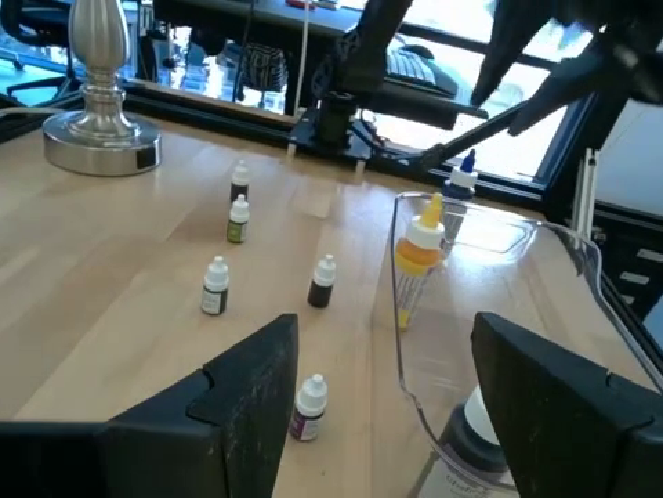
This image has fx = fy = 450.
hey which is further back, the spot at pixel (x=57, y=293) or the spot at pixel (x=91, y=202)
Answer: the spot at pixel (x=91, y=202)
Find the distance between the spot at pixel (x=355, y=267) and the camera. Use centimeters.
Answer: approx. 45.6 centimeters
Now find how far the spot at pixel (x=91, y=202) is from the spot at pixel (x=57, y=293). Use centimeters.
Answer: approx. 14.6 centimeters
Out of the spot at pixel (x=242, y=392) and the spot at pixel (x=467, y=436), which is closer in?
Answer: the spot at pixel (x=242, y=392)
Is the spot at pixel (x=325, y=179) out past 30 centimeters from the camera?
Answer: yes
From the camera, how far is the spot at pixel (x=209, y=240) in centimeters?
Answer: approx. 44.0 centimeters
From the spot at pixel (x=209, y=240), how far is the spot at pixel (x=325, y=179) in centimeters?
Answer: approx. 24.2 centimeters
